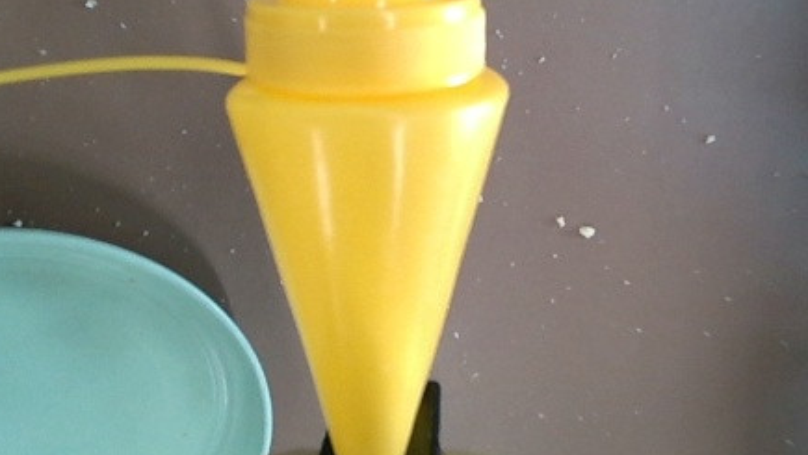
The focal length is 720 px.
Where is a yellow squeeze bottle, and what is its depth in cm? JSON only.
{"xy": [368, 104], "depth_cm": 10.2}
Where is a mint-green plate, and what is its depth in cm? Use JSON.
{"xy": [34, 374], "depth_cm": 28.1}
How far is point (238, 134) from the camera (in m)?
0.108
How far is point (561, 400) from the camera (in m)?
0.402
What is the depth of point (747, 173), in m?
0.384
